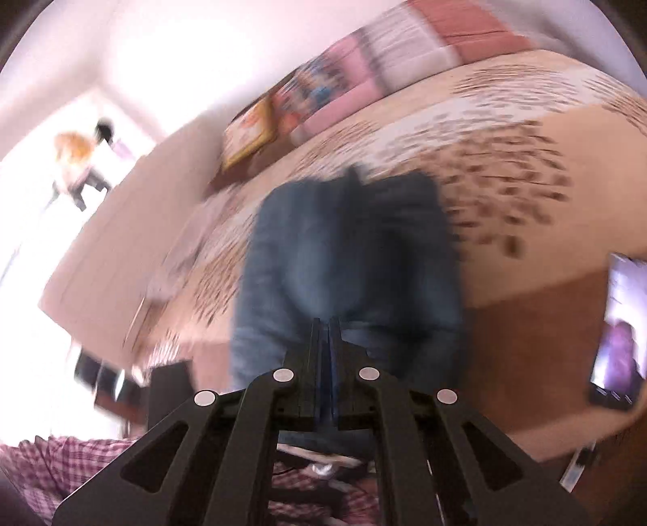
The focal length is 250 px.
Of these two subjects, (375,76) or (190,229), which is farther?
(190,229)

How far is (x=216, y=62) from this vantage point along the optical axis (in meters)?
1.16

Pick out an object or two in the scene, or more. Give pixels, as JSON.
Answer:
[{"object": "blurred blue mass", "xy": [347, 251]}]

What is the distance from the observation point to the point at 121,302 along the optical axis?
3.050 ft

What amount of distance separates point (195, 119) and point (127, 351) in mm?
1683

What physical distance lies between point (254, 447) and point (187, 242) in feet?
3.83

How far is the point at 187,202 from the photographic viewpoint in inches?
53.03

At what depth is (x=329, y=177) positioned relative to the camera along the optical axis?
57.9cm

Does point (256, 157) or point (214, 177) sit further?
point (214, 177)

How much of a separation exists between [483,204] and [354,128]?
581 millimetres

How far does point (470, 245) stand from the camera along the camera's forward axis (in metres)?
0.24

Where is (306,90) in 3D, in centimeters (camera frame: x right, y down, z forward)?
(-6.4, -79.7, 93.1)

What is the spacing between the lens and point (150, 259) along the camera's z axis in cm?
110.3

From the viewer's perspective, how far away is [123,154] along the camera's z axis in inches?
54.91

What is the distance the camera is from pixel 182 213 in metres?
1.31

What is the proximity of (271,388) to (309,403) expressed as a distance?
0.01 metres

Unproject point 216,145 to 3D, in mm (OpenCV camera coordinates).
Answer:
(-790, -912, 1620)

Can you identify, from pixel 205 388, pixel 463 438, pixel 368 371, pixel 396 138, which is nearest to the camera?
pixel 463 438
